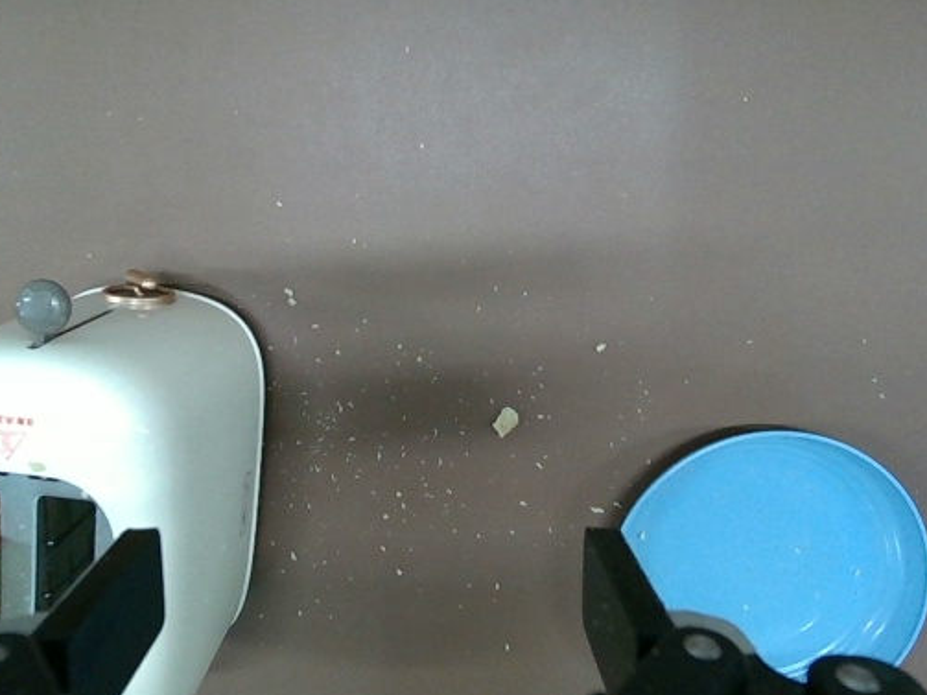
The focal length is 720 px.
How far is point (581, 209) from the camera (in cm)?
43.2
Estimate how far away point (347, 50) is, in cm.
42.3
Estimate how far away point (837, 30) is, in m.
0.413
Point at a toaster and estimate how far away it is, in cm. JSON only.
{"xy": [105, 412], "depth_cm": 29.1}
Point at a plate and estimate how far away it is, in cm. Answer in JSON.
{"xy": [780, 533], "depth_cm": 45.2}
